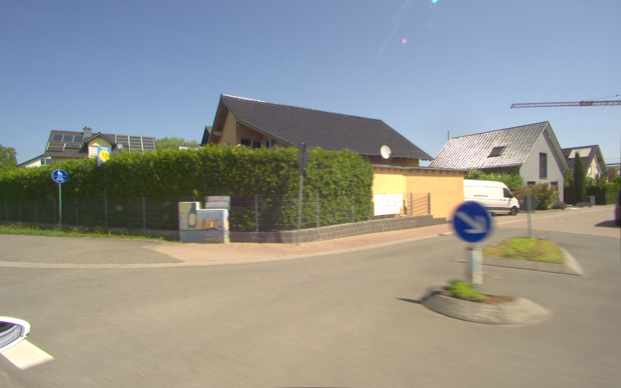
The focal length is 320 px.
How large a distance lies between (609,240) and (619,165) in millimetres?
62628

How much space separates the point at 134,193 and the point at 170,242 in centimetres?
318

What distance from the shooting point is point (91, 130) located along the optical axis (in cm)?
4585

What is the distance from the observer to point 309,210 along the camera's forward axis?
38.4 feet

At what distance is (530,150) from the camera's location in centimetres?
3128

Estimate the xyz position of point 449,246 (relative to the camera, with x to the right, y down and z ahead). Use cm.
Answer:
(483, 155, 1106)

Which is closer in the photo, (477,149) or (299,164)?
(299,164)

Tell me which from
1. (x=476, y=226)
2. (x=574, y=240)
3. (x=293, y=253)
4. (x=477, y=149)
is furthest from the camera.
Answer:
(x=477, y=149)

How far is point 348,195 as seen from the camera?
13.7m

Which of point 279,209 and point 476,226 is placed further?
point 279,209

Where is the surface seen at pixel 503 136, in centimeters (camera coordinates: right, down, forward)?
(2169, -689, 3581)

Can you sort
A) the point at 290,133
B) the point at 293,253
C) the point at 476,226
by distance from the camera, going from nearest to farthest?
1. the point at 476,226
2. the point at 293,253
3. the point at 290,133

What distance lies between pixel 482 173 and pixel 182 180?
26519 millimetres

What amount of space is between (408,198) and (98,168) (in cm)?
1529

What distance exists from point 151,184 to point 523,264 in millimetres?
12402

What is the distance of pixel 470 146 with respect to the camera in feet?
125

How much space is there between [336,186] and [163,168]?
6.75 metres

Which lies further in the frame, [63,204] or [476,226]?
[63,204]

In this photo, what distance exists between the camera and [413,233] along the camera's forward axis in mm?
15606

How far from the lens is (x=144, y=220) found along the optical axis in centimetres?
1291

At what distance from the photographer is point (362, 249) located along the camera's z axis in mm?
10643

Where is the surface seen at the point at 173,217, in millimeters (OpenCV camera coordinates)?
(-5310, 632, 12266)

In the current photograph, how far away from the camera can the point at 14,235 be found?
14.2 meters
